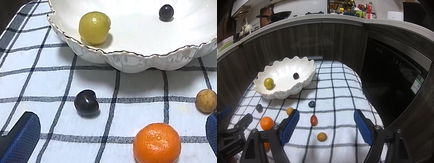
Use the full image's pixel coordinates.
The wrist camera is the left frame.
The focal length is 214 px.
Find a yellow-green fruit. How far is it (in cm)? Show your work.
Location: (94, 28)
Opposite edges: (78, 26), (109, 30)
Size in pixels = sqrt((109 - 78)^2 + (30 - 26)^2) = 31 px
Physical size: about 4.3 cm
Distance from the camera = focal length * physical size / size in pixels = 214 * 4.3 / 31 = 29.7 cm
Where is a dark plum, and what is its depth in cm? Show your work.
Location: (86, 103)
Opposite edges: (82, 91), (91, 117)
Size in pixels = sqrt((91 - 82)^2 + (117 - 91)^2) = 28 px
Physical size: about 3.1 cm
Distance from the camera = focal length * physical size / size in pixels = 214 * 3.1 / 28 = 23.7 cm
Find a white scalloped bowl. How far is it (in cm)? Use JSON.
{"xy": [206, 47], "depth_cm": 23.8}
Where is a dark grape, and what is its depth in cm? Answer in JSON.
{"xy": [165, 12], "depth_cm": 35.3}
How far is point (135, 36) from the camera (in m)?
0.34
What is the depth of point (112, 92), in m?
0.26
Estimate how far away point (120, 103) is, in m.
0.25
